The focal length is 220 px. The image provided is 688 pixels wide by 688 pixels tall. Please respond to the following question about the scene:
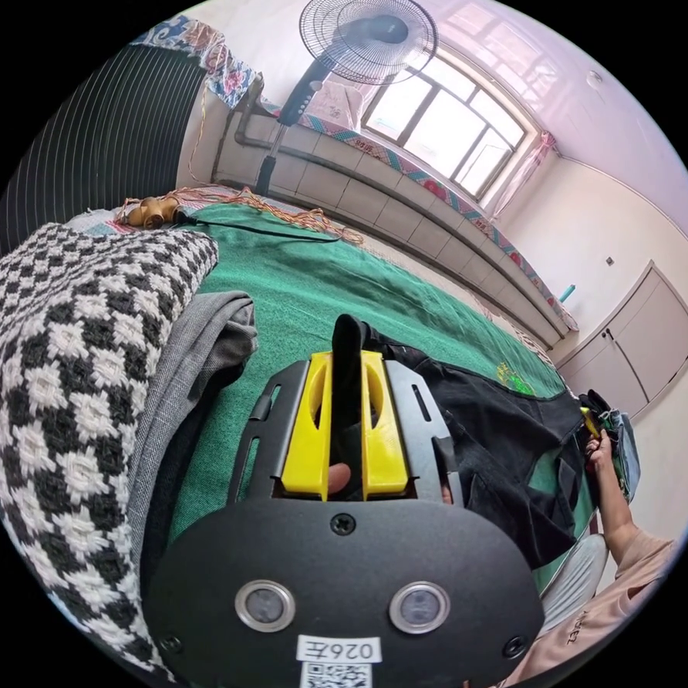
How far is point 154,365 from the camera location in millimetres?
110

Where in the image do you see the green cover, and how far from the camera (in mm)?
[315, 281], 460 mm

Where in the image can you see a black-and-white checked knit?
[63,352]

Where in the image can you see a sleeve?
(642,557)

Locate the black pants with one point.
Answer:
(501,438)

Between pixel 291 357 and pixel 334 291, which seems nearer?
pixel 291 357

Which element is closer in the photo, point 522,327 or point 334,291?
point 334,291

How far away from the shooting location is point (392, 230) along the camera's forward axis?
53.08 inches

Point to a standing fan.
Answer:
(362,35)

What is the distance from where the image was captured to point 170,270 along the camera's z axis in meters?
0.14

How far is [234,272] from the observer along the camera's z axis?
37.3 cm

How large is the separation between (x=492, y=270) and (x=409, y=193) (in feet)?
3.15

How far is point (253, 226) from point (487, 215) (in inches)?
161.63

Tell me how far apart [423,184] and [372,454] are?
1519mm

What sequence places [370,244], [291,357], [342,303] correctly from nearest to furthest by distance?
[291,357]
[342,303]
[370,244]

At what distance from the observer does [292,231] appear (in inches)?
20.46

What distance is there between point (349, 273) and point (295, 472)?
49.8 cm

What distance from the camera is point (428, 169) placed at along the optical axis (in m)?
2.54

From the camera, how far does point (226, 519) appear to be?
0.04m

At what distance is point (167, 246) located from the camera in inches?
6.12

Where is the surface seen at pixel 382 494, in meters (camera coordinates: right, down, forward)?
(0.012, 0.048, 0.059)

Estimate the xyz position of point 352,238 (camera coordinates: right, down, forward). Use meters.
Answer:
(0.030, -0.376, 0.730)
